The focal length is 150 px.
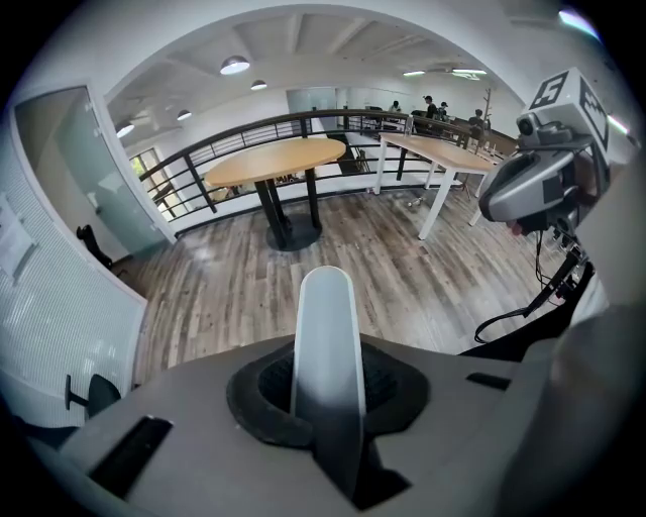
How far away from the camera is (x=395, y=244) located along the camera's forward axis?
50.35 inches

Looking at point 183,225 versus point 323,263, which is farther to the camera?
point 183,225

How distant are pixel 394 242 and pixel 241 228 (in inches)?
62.69

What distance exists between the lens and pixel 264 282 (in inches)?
44.23

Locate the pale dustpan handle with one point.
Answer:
(325, 334)

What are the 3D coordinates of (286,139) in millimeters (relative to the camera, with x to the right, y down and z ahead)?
(-394, -1253, 1344)

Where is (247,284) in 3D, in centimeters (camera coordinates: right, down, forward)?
(-59.7, 20.3, 112.2)

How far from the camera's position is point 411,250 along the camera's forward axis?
1221 mm

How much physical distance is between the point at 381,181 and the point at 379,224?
691 mm

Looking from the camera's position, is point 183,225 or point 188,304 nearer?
point 188,304

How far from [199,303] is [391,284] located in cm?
152.5

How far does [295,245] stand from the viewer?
131.8 cm

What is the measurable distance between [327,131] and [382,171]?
0.776m

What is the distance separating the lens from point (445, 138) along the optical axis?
1.520 metres

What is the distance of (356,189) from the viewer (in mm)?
1832

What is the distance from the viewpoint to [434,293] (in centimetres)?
95.8

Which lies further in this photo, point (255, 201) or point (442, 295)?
point (255, 201)

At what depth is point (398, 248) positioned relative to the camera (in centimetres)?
124.5
